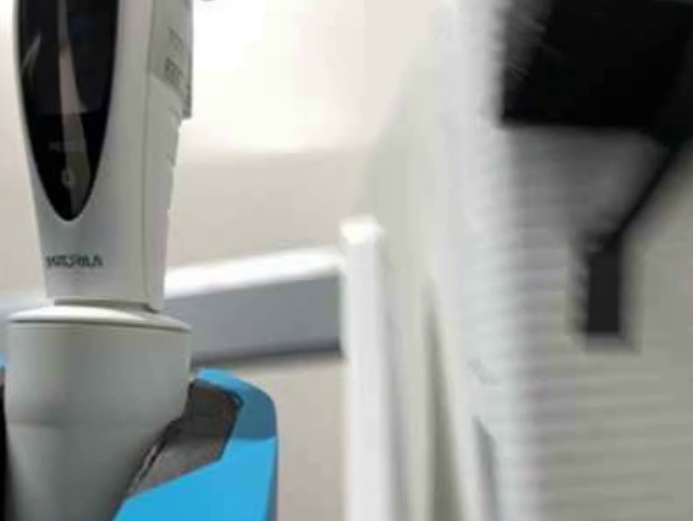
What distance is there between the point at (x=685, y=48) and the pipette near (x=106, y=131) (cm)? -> approximately 17.8 centimeters
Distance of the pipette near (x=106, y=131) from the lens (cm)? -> approximately 11.1 centimeters
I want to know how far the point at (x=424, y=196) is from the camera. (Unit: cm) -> approximately 35.5 centimeters
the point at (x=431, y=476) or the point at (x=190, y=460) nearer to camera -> the point at (x=190, y=460)
